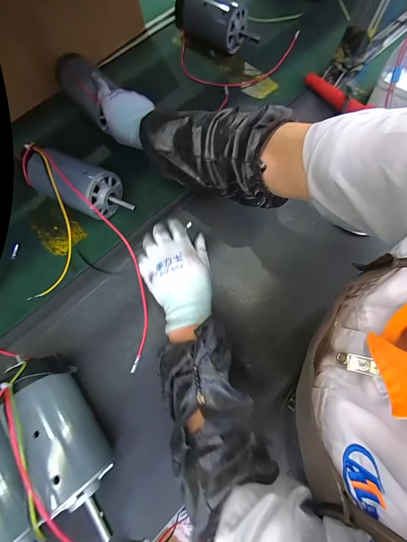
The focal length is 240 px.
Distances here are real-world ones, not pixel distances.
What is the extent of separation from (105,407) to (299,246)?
37.2cm

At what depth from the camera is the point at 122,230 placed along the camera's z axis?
0.433 m

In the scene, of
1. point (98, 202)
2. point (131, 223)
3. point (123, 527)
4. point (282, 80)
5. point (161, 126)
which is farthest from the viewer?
point (282, 80)

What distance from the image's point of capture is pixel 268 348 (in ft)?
1.182

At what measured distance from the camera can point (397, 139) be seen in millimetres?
187

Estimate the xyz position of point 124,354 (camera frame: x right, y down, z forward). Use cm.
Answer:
(-11.6, 12.4, 36.0)

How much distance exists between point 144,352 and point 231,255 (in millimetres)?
204

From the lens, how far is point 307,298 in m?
0.372

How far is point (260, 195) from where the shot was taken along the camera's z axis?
0.318 m

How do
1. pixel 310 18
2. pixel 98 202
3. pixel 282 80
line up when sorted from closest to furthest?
pixel 98 202 < pixel 282 80 < pixel 310 18

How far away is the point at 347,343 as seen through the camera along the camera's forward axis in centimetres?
22.3

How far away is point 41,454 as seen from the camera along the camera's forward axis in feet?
0.840

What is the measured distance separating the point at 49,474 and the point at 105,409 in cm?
8.5

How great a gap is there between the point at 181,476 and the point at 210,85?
27.28 inches

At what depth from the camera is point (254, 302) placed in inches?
15.03

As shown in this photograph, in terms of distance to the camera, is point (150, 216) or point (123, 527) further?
point (150, 216)

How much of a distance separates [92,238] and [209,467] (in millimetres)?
369

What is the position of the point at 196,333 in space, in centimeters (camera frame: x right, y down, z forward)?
(-0.8, 7.2, 28.2)

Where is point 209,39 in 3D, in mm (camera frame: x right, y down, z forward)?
(13, -537, 567)

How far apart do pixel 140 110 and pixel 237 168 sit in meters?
0.229

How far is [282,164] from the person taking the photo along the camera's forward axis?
276mm

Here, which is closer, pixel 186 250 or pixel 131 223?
pixel 186 250

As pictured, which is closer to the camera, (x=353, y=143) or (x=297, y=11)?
(x=353, y=143)
